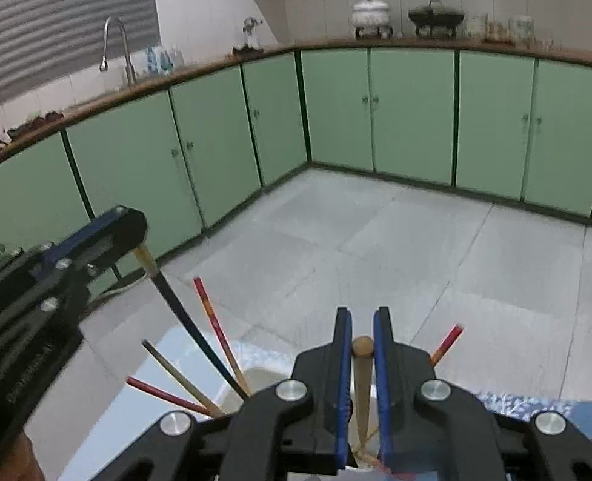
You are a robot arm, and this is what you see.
Query: From this vantage point, how far off is the blue mat located at (x=588, y=418)?
Result: Roughly 0.32m
Query: Guess how far pixel (x=142, y=149) is from the lens.
Result: Roughly 1.44m
Query: Is it pixel (x=147, y=334) or pixel (x=317, y=237) that's closer to the camera?
Result: Pixel (x=147, y=334)
Query: How far from the camera would you say pixel (x=452, y=354) is?
Result: Roughly 1.02m
Query: I'm wondering how far pixel (x=147, y=334) is from the blue mat located at (x=588, y=418).
Result: Roughly 1.37m
Query: Camera distance of pixel (x=367, y=77)?
Result: Roughly 1.78m
Query: Could you estimate how far pixel (x=451, y=279) is from the camera?
Result: Roughly 1.30m
Query: How distant is pixel (x=317, y=237) from pixel (x=452, y=354)?
Result: Roughly 0.84m
